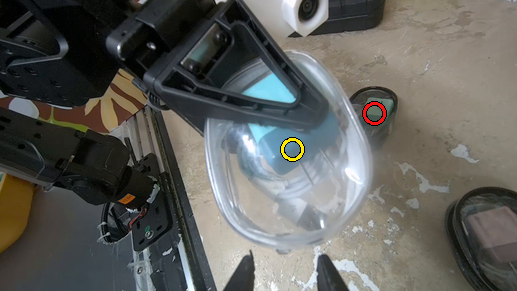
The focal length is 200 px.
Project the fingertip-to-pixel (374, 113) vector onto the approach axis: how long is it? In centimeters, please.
24.5 centimeters

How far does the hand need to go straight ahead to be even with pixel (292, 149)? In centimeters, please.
2.6 centimeters

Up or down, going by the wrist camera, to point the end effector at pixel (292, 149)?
Up

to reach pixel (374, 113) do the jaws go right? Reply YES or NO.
YES

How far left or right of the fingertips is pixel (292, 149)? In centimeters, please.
Right: 0.4 centimeters

